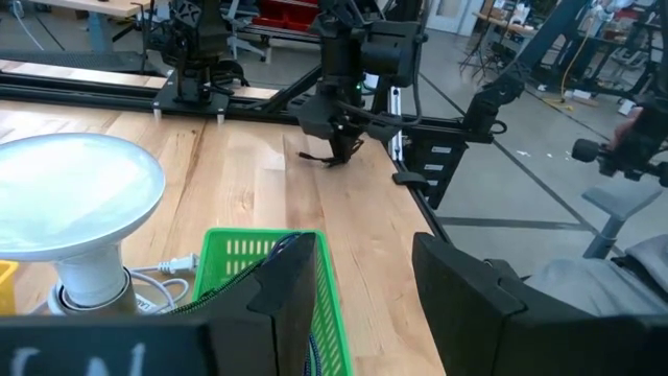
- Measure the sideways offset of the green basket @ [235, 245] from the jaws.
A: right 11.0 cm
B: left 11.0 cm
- B: left 11.0 cm
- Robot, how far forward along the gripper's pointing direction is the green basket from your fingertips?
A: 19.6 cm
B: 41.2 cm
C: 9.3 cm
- A: 19.6 cm
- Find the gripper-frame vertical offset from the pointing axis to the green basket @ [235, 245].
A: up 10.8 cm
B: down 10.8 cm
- B: down 10.8 cm
